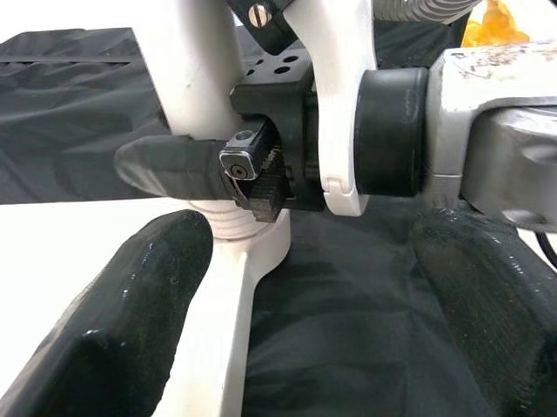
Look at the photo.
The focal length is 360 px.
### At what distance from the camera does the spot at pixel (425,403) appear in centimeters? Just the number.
16.3

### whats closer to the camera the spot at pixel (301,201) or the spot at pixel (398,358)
spot at pixel (301,201)

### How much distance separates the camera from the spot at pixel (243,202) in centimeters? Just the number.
12.8

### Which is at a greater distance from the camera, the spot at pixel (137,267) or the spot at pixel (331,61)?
spot at pixel (331,61)

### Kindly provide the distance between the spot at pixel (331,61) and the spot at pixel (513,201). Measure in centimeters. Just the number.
6.1

